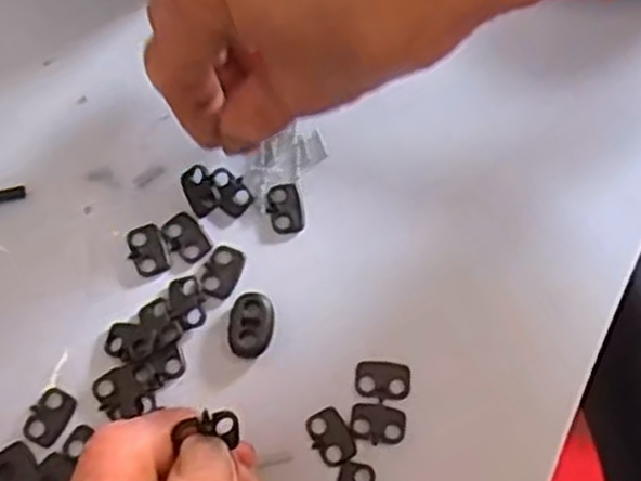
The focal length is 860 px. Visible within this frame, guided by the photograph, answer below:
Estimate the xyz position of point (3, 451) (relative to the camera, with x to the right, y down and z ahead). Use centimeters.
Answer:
(-10.2, 6.8, 28.1)

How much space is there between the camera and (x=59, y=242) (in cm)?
30.6

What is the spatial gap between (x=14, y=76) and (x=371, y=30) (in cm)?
16.6

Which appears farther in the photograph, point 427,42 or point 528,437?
point 528,437

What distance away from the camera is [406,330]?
0.294 metres

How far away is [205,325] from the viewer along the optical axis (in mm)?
296

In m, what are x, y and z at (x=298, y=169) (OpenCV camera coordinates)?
(-0.008, -0.026, 0.312)

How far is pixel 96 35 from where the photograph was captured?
32.8cm

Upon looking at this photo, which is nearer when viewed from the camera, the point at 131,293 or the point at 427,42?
the point at 427,42

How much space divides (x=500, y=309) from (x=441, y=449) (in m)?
0.052

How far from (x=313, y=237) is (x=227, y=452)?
9.4cm

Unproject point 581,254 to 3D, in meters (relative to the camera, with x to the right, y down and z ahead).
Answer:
(0.092, 0.005, 0.298)

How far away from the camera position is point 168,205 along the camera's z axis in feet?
1.010

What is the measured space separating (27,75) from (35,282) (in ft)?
0.263

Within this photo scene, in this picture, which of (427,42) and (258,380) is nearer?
(427,42)

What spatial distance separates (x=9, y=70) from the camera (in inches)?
12.82

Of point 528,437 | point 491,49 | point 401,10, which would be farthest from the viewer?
point 491,49

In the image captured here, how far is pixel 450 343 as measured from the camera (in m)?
0.292

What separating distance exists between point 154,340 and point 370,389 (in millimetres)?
74

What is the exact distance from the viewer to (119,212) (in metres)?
0.308

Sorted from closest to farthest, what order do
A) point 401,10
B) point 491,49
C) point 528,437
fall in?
1. point 401,10
2. point 528,437
3. point 491,49

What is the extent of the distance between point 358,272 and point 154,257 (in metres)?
0.072

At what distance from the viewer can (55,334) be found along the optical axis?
0.296m
